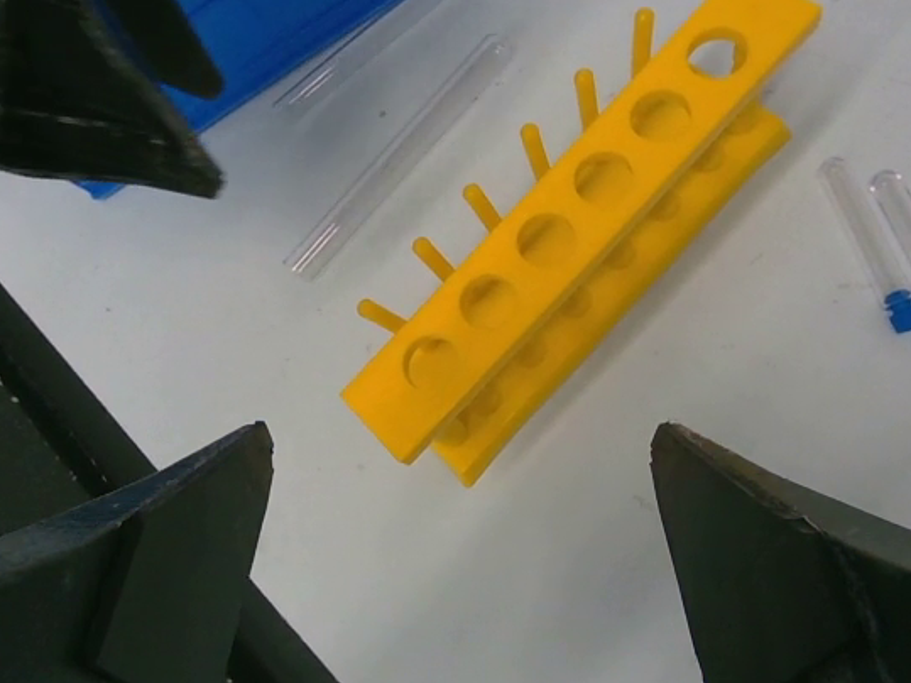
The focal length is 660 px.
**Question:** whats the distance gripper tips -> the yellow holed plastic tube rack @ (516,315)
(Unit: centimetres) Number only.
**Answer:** 11

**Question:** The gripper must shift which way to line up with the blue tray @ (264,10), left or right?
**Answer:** left

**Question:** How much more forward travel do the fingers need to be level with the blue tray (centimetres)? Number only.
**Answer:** 32

